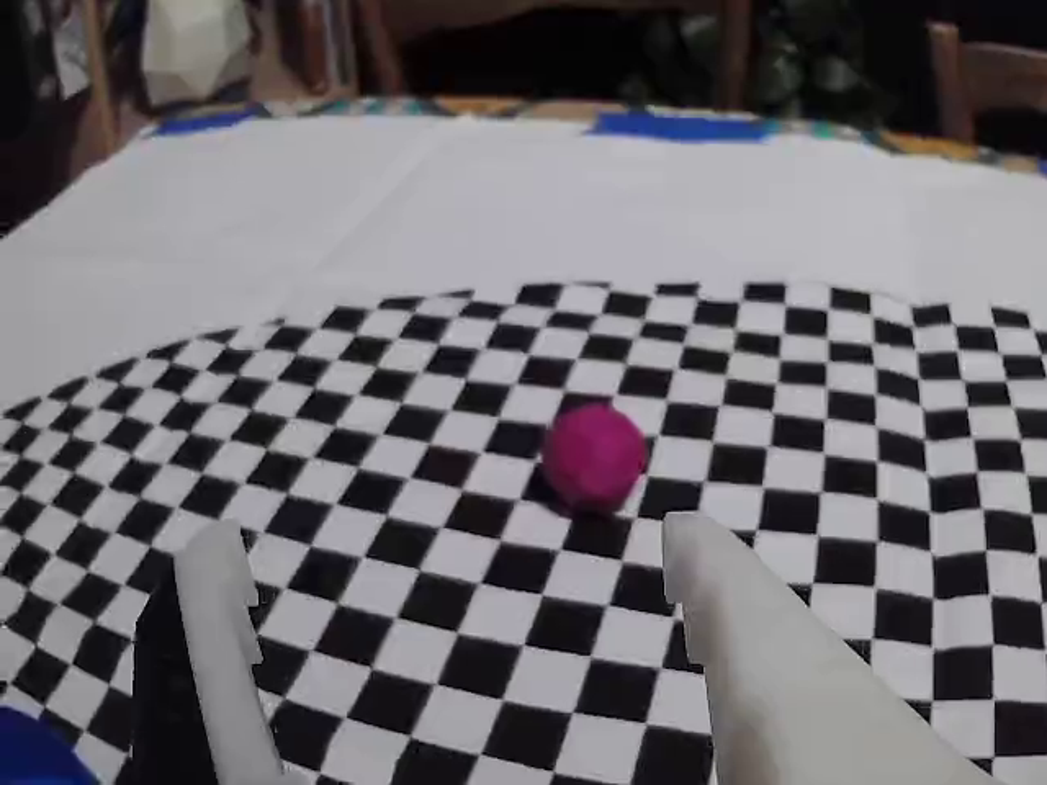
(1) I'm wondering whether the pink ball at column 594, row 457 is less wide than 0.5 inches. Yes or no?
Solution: no
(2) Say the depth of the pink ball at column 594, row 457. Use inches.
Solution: 11 inches
